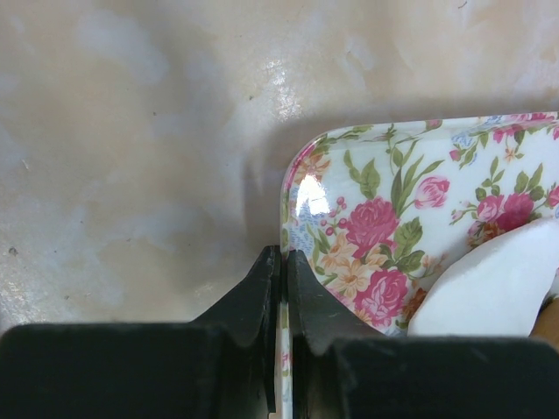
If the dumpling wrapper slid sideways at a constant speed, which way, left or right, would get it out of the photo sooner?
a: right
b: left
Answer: a
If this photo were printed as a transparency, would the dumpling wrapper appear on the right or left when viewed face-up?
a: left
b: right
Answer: b
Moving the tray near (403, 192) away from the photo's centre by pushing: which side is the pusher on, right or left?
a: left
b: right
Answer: a
